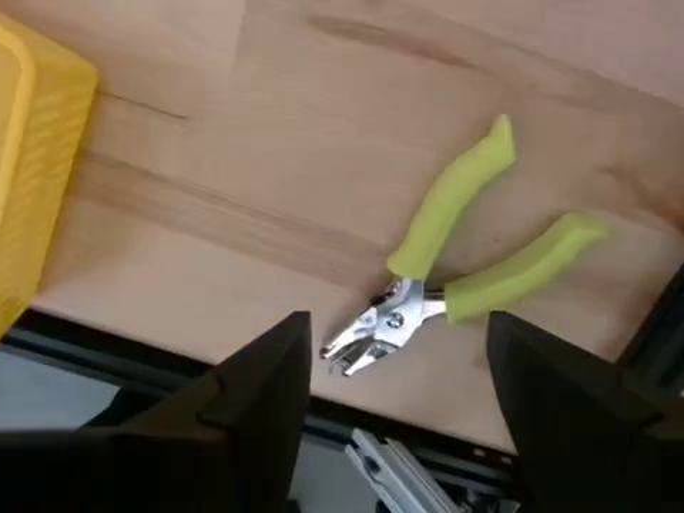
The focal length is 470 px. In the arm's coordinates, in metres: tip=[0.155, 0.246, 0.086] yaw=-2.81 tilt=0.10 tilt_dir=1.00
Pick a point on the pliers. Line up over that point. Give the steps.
Pliers: at (515, 275)
Spot straight below the gripper: (407, 205)
Gap right in the image ≈ 0.044 m
Gap up in the image ≈ -0.023 m
Image right, in the arm's axes = (cos(yaw), sin(yaw)) = (cos(-2.81), sin(-2.81)) = (-0.946, -0.326)
Image up, in the arm's axes = (-sin(yaw), cos(yaw)) = (0.326, -0.946)
Move = gap right × image right + gap up × image up = 0.044 × (-0.946, -0.326) + (-0.023) × (0.326, -0.946) = (-0.049, 0.007) m
New position = tip + move = (0.155, 0.246) + (-0.049, 0.007) = (0.106, 0.253) m
Length of the move = √((-0.049)² + 0.007²) = 0.049 m
Lined up before the move (within 0.02 m)? 0.049 ≥ 0.02, so no
